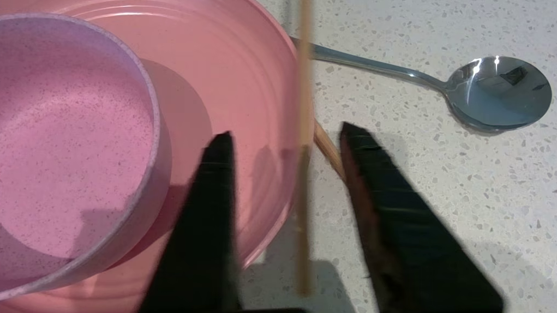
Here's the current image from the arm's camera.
how far between the polished spoon seen at (497, 92) and the pink plate seen at (241, 37)
Measure in mm.
Answer: 151 millimetres
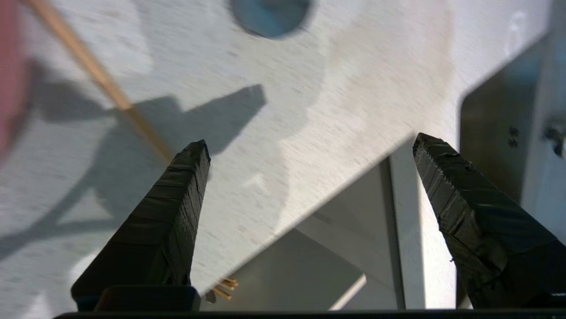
how far between the blue dish seen at (269, 16) and the speckled countertop seen at (310, 88)
Measure in mm.
Answer: 60 millimetres
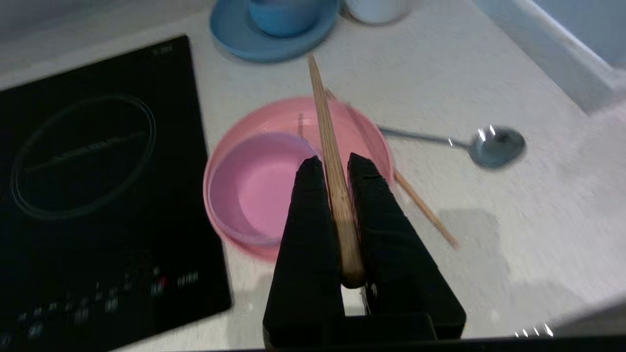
how far between the silver spoon seen at (496, 147) and the blue plate seen at (244, 43)
Measure in mm.
Answer: 366 millimetres
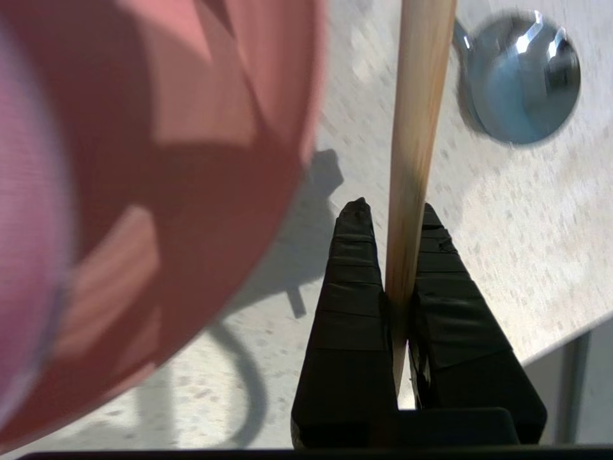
how far between the speckled counter seen at (543, 223) and the point at (127, 80)
Measure in mm.
Answer: 204 millimetres
